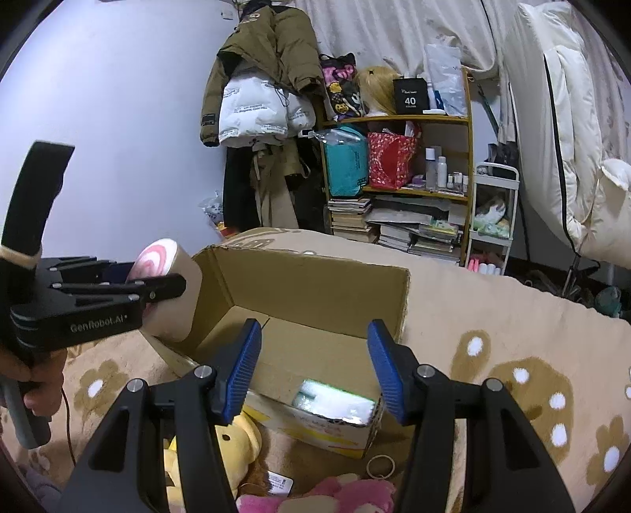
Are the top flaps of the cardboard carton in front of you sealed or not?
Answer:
They are not sealed; the carton is open at the top.
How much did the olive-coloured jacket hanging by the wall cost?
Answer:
Can't tell from the photo.
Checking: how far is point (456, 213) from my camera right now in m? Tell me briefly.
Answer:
Close to 0.919 meters.
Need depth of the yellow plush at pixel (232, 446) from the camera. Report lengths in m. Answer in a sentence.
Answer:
I'd estimate 0.140 meters.
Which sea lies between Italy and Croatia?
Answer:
The Adriatic Sea
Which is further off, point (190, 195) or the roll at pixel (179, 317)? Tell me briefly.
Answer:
point (190, 195)
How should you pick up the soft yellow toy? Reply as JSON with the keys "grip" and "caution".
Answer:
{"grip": "close gently around its body", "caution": "avoid pulling on nearby toys or tags"}
